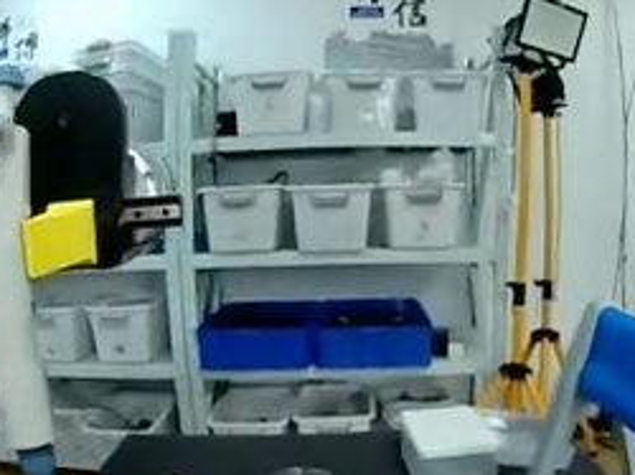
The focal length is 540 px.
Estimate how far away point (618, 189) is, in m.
2.48
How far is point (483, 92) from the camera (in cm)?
181.8
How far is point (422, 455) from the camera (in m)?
0.61
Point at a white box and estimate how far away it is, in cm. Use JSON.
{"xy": [328, 212], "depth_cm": 178.4}
